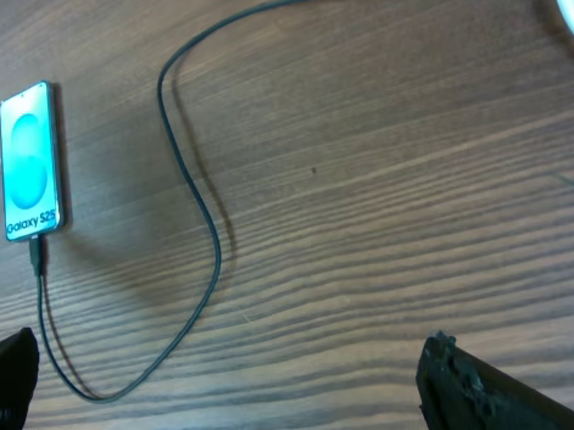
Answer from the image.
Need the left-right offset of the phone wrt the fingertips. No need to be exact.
left: 194 mm

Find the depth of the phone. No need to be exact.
377 mm

